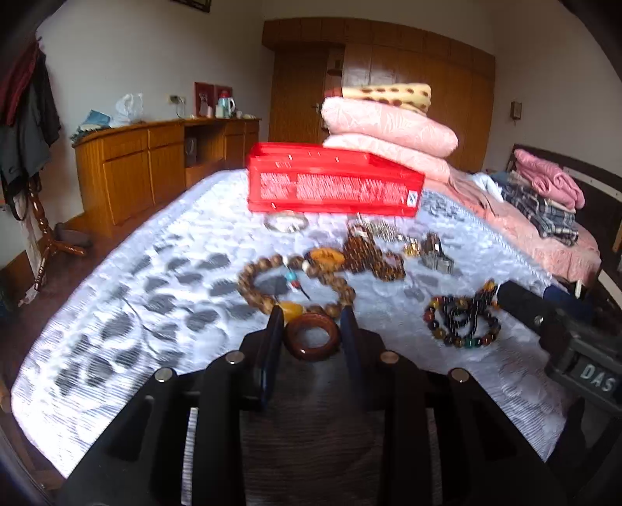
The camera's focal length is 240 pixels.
How far into the scene is the quilt at <156, 280>, counting from the camera? Answer in centimetres. -> 15.4cm.
the depth at point <186, 366>? Answer in centimetres. -> 10.1cm.
How much distance separates the camera from point <367, 419>? Answer in centimetres. -> 8.8cm.
From the camera's point of view, which is nearer: point <260, 402> or point <444, 259>? -> Point <260, 402>.
Find the real distance, not the image one, between point <218, 199> and point <186, 366>. Answer in centimetres. -> 26.6cm.
Would you say point <218, 199> or point <162, 80> is farther from the camera? -> Point <162, 80>.
What distance separates point <347, 112> from the camera? Answer in centimetres. -> 93.1cm.
